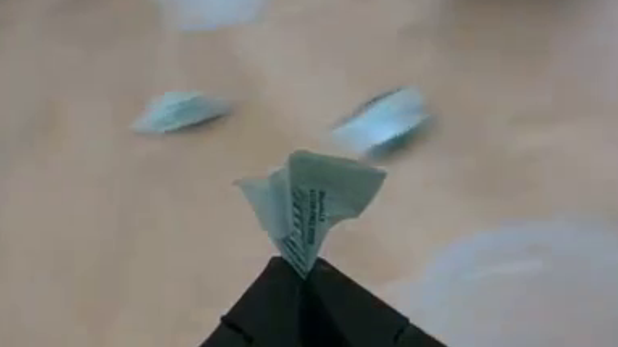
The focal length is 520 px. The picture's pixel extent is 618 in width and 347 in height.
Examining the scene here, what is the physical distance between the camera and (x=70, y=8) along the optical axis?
1.546ft

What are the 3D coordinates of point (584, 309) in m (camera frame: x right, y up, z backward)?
(0.109, -0.054, -0.220)

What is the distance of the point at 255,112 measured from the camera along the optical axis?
0.333 metres

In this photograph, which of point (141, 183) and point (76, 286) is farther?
point (141, 183)

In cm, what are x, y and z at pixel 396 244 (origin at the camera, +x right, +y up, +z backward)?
(4.0, -3.3, -24.9)

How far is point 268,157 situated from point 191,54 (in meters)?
0.139

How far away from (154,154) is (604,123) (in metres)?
0.252

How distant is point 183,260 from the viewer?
0.825 ft

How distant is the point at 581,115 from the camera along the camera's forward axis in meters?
0.304

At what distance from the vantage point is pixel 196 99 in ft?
1.143

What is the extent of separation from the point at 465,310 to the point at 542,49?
20.6 cm

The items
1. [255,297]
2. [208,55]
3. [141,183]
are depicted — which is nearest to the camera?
[255,297]

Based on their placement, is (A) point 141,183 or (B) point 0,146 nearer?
(A) point 141,183

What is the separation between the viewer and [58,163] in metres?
0.312

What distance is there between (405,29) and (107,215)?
0.800 ft

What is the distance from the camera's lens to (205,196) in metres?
0.283

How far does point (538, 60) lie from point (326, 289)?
0.999ft

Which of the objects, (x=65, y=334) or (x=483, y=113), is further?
(x=483, y=113)

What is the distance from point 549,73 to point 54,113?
32.5cm

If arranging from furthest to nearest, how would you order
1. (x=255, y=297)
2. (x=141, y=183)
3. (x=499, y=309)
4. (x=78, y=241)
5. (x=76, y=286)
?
(x=141, y=183) > (x=78, y=241) > (x=76, y=286) > (x=499, y=309) > (x=255, y=297)

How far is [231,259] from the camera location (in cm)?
25.0

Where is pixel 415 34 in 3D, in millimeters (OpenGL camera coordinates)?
(73, 97, -380)

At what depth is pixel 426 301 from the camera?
22.7cm
